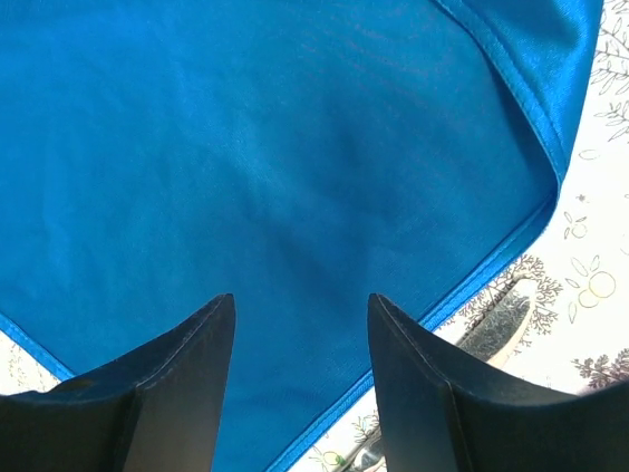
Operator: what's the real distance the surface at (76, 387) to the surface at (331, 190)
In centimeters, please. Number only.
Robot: 13.4
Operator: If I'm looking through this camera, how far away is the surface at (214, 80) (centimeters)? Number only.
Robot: 18.6
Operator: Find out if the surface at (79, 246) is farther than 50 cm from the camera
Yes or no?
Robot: no
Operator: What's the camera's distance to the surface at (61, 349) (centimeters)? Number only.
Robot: 22.9
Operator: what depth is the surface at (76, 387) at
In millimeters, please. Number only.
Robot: 69
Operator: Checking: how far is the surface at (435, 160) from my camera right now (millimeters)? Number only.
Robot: 177
